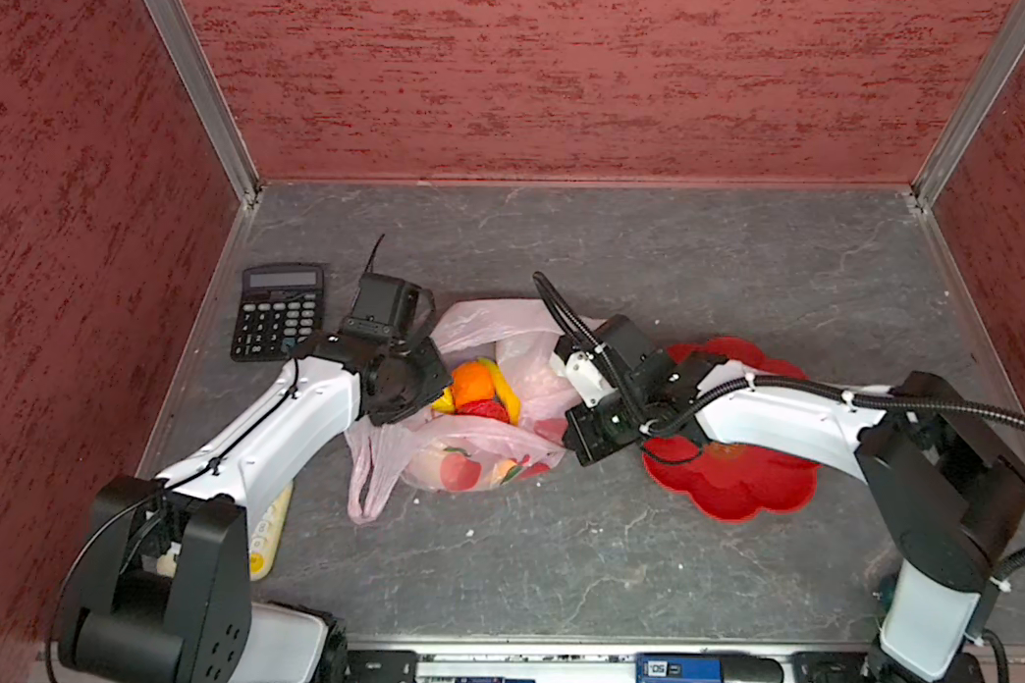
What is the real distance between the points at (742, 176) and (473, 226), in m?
0.48
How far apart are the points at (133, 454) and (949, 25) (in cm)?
128.9
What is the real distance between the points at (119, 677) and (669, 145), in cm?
100.2
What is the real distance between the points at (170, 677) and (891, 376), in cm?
92.4
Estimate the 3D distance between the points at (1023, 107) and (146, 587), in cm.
119.0
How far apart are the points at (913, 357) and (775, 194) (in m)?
0.36
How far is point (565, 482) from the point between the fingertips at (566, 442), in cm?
5.4
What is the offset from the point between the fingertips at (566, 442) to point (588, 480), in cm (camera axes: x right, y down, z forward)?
2.8, 5.2, 1.1
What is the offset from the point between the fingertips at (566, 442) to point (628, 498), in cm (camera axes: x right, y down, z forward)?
7.8, 7.0, -0.2
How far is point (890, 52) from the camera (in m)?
1.07
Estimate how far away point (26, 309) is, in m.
0.75
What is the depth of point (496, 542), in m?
0.86
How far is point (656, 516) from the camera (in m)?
0.88
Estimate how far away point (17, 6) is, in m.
0.74
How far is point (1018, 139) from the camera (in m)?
1.04
